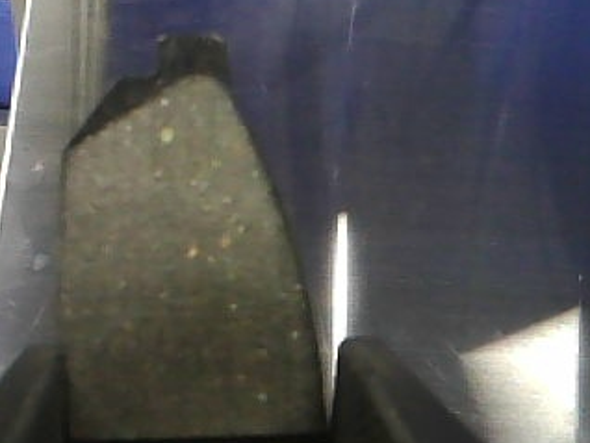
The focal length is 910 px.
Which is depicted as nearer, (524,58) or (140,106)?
(140,106)

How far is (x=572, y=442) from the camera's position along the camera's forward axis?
32.2 centimetres

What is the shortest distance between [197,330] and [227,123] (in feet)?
0.089

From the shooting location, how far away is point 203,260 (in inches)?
4.55

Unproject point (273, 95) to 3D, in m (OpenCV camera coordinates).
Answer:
(-0.009, -0.052, 0.378)

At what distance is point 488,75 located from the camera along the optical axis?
0.405 meters

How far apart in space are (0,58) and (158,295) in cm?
83.0

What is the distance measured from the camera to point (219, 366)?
0.370 feet

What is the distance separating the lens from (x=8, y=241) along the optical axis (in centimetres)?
32.7

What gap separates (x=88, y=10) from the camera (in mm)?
386

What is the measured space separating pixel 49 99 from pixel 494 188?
18.1cm

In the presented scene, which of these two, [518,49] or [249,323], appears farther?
[518,49]

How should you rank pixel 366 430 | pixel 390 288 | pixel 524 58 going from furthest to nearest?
pixel 524 58 → pixel 390 288 → pixel 366 430

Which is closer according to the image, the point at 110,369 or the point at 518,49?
the point at 110,369

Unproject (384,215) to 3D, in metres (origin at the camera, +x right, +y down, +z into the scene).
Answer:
(0.034, -0.002, 0.355)

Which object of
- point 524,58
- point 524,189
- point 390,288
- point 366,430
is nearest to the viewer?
point 366,430

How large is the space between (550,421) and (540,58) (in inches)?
6.62

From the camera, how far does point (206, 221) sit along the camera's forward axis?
0.383 feet

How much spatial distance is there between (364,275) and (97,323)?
23.2 cm

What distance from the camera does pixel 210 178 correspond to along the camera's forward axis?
118 millimetres

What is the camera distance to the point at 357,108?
15.01 inches

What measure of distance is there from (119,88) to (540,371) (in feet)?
0.798

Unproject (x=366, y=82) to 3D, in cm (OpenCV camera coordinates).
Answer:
(3.0, -5.9, 39.0)
